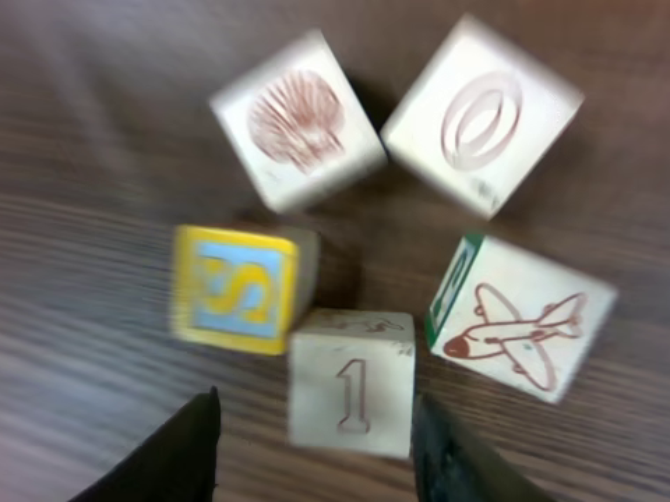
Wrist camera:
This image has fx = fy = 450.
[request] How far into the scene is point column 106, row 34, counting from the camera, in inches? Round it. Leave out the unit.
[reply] 5
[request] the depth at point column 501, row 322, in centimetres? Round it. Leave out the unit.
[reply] 10
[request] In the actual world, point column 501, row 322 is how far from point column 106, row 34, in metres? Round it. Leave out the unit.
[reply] 0.14
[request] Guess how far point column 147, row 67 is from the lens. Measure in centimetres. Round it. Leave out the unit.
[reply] 14
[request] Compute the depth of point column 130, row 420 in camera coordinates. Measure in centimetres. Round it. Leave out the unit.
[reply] 16
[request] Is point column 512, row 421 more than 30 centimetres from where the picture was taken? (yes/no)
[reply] no
